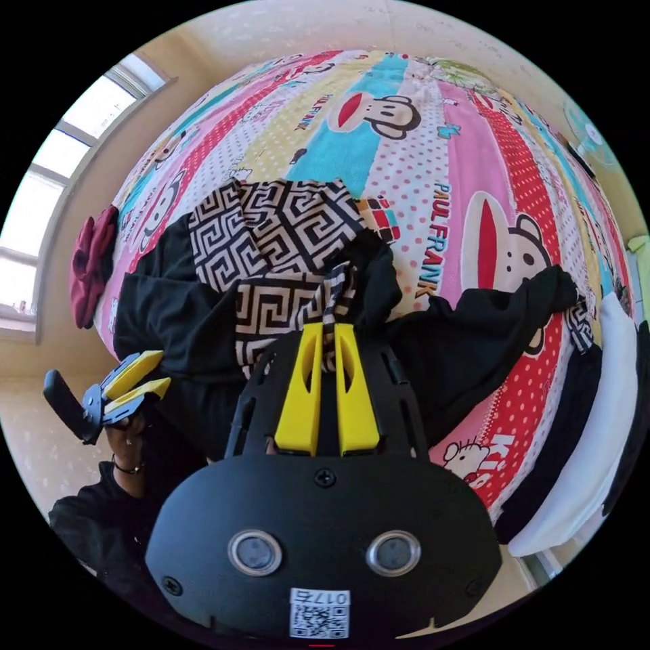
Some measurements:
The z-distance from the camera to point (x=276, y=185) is 19.8 cm.
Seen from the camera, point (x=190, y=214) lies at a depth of 20.6 cm.
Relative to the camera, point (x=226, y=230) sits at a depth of 19.8 cm.
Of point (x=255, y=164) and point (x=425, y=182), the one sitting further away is point (x=255, y=164).
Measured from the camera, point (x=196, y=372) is 19.0 cm away.
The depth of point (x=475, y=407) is 15.0 cm.
